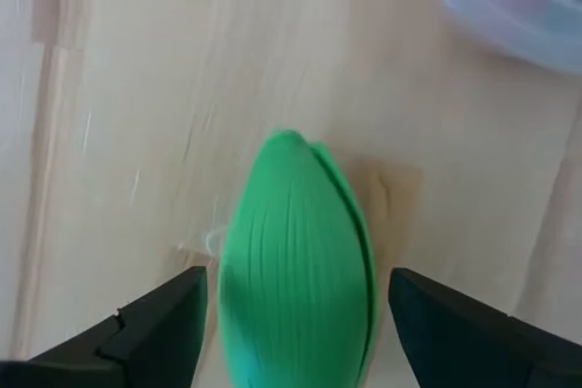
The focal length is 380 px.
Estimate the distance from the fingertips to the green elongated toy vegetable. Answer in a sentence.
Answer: The gap from the gripper tips to the green elongated toy vegetable is around 0.5 cm.
